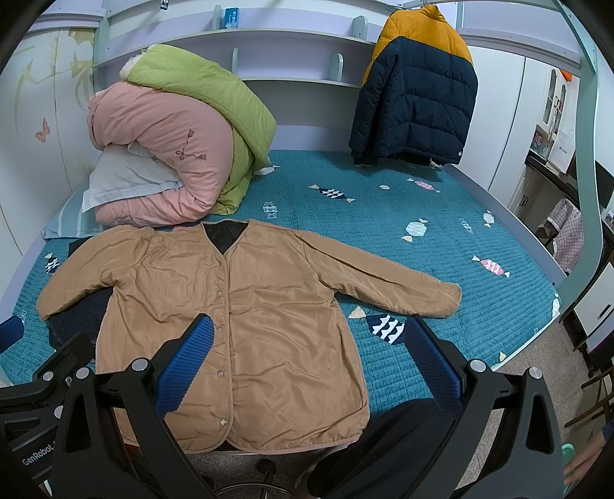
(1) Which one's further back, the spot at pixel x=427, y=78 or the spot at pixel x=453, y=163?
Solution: spot at pixel x=453, y=163
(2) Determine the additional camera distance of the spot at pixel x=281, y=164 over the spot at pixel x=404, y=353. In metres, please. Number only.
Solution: 0.603
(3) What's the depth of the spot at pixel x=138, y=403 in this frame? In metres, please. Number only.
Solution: 0.046
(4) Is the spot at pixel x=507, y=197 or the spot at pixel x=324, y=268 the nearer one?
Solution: spot at pixel x=324, y=268
